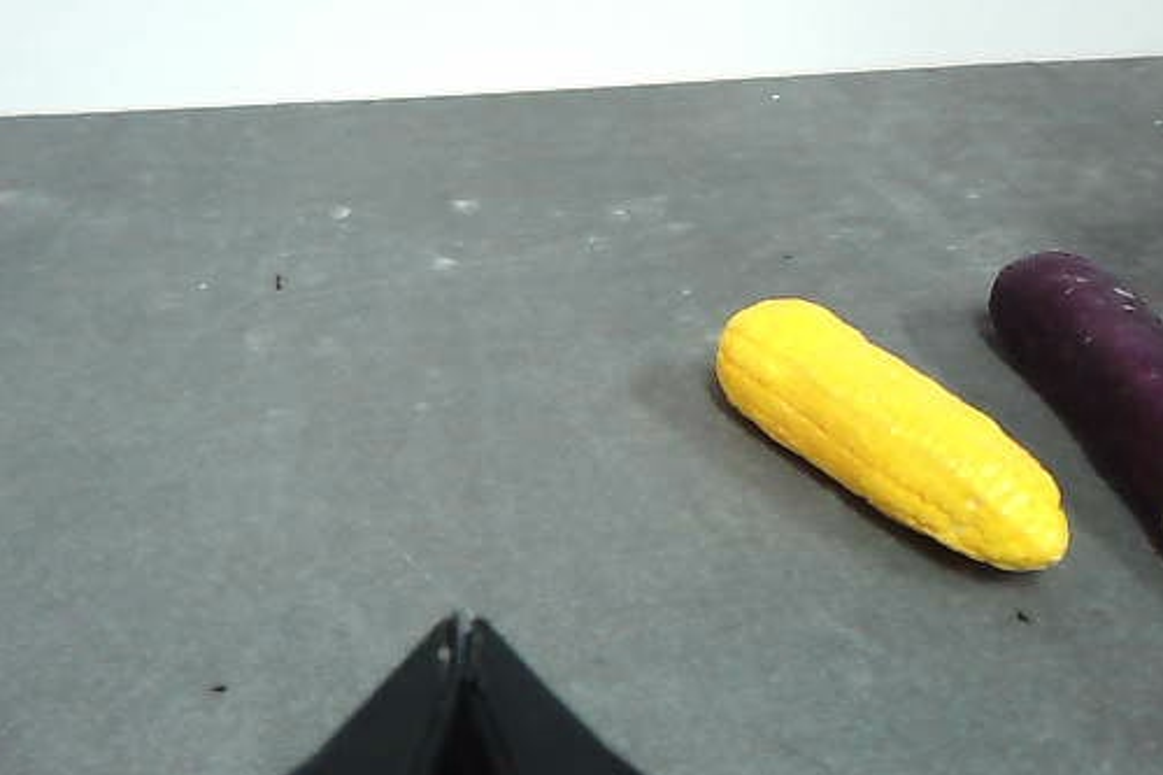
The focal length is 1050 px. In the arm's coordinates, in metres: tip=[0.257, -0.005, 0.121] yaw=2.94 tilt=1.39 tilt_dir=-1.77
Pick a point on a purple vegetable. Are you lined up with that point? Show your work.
Purple vegetable: at (1103, 357)
Going straight down, the gripper lands: below the picture
Gap right in the picture ≈ 0.211 m
Gap up in the picture ≈ 0.215 m
Picture right, in the arm's axes = (cos(yaw), sin(yaw)) = (cos(2.94), sin(2.94)) = (-0.980, 0.200)
Picture up, in the arm's axes = (-sin(yaw), cos(yaw)) = (-0.200, -0.980)
Move = gap right × picture right + gap up × picture up = 0.211 × (-0.980, 0.200) + 0.215 × (-0.200, -0.980) = (-0.250, -0.168) m
Goal = tip + move = (0.257, -0.005) + (-0.250, -0.168) = (0.007, -0.173) m
Length of the move = √((-0.250)² + (-0.168)²) = 0.301 m
Lined up (within 0.02 m)? 0.301 ≥ 0.02, so no
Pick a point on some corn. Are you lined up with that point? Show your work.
Corn: at (889, 434)
Going straight down, the gripper lands: below the picture
Gap right in the picture ≈ 0.126 m
Gap up in the picture ≈ 0.170 m
Picture right, in the arm's axes = (cos(yaw), sin(yaw)) = (cos(2.94), sin(2.94)) = (-0.980, 0.200)
Picture up, in the arm's axes = (-sin(yaw), cos(yaw)) = (-0.200, -0.980)
Move = gap right × picture right + gap up × picture up = 0.126 × (-0.980, 0.200) + 0.170 × (-0.200, -0.980) = (-0.157, -0.141) m
Goal = tip + move = (0.257, -0.005) + (-0.157, -0.141) = (0.100, -0.146) m
Length of the move = √((-0.157)² + (-0.141)²) = 0.211 m
Lined up (within 0.02 m)? 0.211 ≥ 0.02, so no
